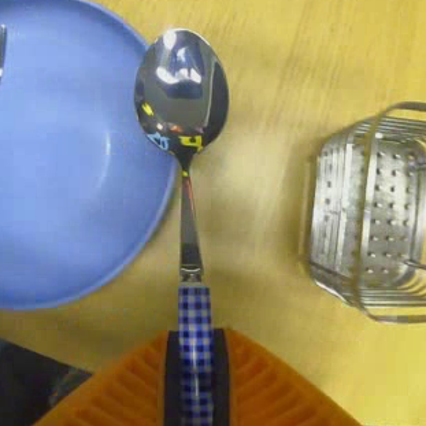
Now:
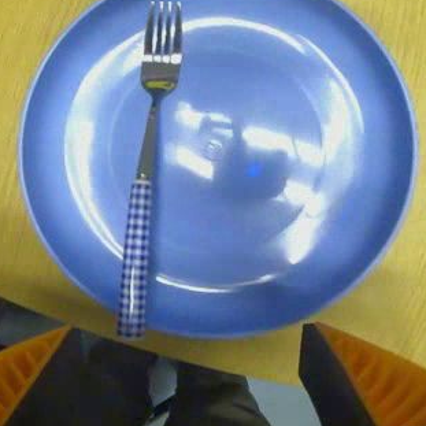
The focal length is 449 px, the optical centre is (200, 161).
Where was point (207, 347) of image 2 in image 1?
[17, 325]
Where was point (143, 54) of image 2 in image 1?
out of view
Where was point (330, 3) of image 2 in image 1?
[117, 21]
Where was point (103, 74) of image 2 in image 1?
out of view
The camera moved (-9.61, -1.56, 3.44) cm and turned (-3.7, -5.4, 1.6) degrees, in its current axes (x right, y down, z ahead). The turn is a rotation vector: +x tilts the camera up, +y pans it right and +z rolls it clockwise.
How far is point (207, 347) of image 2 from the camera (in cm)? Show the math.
Match in image 1: (17, 325)
Lens distortion: too large to triangulate
Estimated depth ≈ 24.3 cm
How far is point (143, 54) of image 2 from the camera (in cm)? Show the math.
Match in image 1: out of view, so can't triangulate
Estimated depth ≈ 23.7 cm
